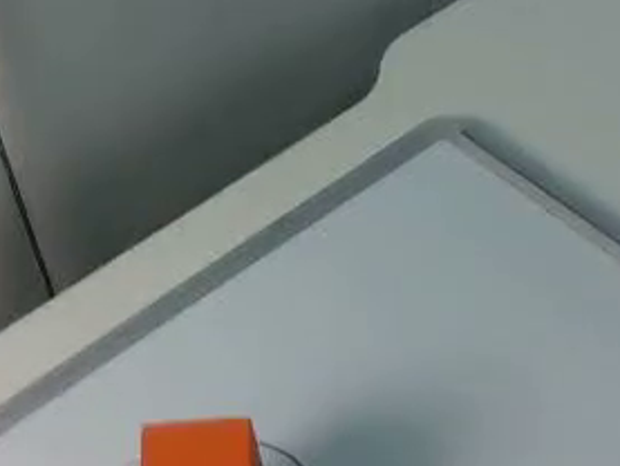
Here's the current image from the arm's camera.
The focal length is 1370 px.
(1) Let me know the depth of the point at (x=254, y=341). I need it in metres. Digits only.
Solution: 0.767
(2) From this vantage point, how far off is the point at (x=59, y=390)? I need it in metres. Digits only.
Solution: 0.755
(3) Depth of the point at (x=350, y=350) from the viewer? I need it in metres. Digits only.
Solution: 0.758
